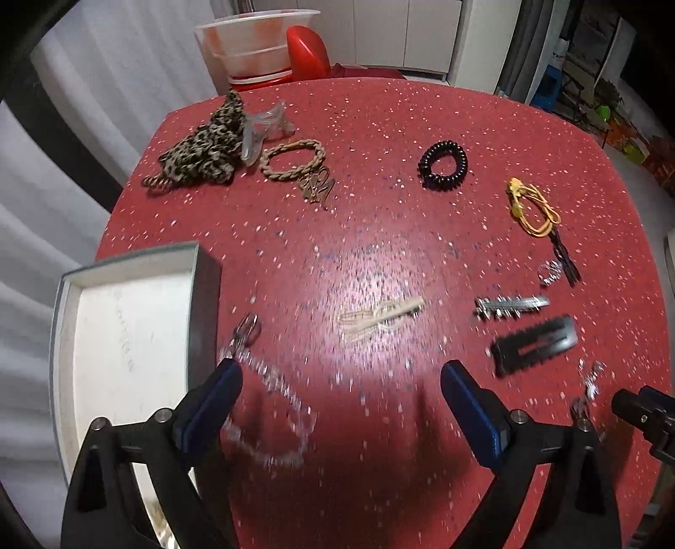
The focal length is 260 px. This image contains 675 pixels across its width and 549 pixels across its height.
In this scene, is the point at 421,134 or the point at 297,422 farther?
the point at 421,134

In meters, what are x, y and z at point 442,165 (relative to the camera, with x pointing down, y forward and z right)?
(-0.111, 0.205, 0.093)

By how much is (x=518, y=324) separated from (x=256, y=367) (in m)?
0.18

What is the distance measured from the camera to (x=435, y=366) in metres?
0.15

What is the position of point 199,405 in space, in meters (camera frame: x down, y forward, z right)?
(0.042, 0.078, -0.051)

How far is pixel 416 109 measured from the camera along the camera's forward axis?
24.1cm

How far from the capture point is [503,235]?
0.18 m

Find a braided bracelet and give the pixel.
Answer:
(293,163)

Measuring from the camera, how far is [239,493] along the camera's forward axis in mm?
127

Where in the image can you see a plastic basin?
(257,42)

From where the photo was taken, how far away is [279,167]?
0.695ft

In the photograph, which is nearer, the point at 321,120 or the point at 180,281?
the point at 180,281

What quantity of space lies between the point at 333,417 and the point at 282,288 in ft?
0.30

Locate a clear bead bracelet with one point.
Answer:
(270, 406)

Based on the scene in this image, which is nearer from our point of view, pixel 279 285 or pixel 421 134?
pixel 279 285

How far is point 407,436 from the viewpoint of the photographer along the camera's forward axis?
138 millimetres

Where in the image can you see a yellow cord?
(534, 207)

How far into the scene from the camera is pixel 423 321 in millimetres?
162

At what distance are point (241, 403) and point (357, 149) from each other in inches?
9.01

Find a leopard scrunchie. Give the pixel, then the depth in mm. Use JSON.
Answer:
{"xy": [203, 148], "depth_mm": 190}

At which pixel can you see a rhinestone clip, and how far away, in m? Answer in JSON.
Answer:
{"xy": [511, 306], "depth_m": 0.155}

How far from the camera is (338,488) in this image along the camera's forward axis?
0.13 m

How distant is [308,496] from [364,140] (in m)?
0.29
